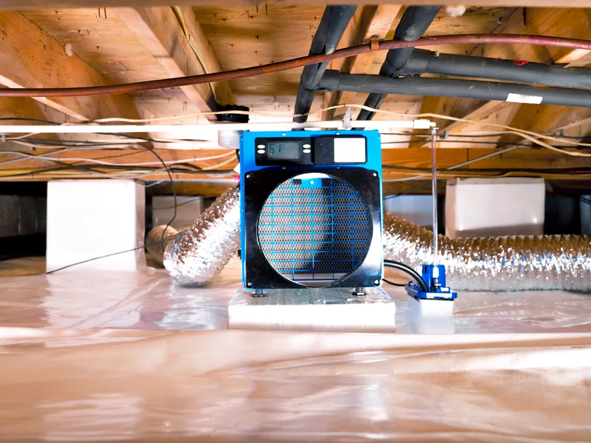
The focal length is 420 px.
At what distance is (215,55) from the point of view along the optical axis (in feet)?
5.04

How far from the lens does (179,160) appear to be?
202 cm

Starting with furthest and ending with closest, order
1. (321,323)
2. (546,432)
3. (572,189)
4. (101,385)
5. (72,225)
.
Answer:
(572,189) > (72,225) > (321,323) > (101,385) > (546,432)

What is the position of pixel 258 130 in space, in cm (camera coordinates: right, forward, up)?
(-10, 113, 24)

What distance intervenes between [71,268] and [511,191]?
220 cm

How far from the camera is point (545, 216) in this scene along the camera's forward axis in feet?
9.83

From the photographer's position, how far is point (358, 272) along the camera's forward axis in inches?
40.8

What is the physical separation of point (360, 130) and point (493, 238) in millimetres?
861

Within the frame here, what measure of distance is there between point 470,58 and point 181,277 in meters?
1.24

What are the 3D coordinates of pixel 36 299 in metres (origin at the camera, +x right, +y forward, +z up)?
(-0.90, 1.49, -0.27)

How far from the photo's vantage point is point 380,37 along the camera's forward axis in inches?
40.3

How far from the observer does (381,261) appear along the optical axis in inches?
41.2

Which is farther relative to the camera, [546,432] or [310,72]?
[310,72]

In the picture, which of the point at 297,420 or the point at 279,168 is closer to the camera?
the point at 297,420

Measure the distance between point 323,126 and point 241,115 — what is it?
475mm

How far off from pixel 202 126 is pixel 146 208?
220cm

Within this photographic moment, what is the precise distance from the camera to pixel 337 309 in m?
0.98

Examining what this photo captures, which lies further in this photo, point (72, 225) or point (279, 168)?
point (72, 225)

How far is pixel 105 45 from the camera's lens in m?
1.46

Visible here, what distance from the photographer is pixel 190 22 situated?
1.24m

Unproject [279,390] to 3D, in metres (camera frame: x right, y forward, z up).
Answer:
(-0.03, 0.71, -0.29)

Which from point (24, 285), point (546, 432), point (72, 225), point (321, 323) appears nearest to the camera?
point (546, 432)

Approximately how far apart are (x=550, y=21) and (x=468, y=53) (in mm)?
325
